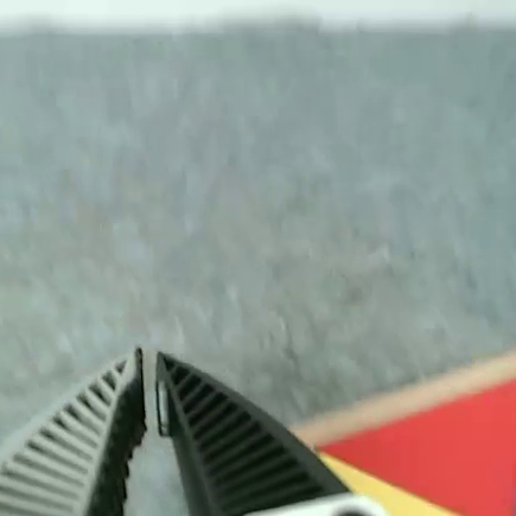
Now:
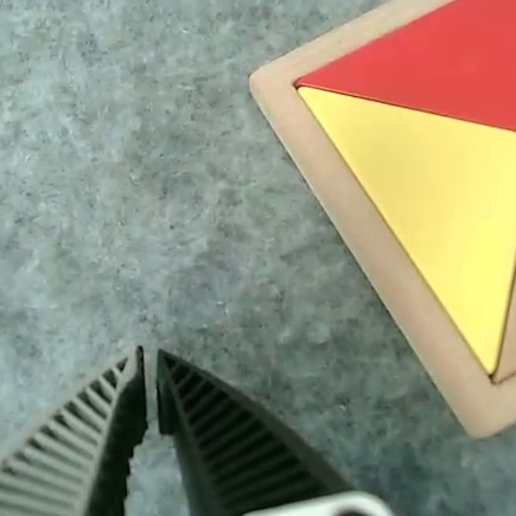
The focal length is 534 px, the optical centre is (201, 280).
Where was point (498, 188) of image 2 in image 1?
out of view
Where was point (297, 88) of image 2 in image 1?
hidden
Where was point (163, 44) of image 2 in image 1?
hidden
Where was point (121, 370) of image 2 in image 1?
on the gripper
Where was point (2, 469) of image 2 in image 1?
on the gripper
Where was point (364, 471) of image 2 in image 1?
out of view
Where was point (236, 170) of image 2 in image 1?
out of view
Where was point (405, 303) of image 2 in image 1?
out of view
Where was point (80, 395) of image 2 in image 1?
on the gripper
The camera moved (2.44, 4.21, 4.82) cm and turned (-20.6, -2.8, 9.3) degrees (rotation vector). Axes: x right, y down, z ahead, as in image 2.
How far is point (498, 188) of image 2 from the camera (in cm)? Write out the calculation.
In image 1: out of view, so can't triangulate
Depth by eye ~ 14.3 cm
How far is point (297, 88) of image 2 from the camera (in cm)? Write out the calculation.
In image 1: hidden, so can't triangulate
Depth by eye ~ 15.5 cm
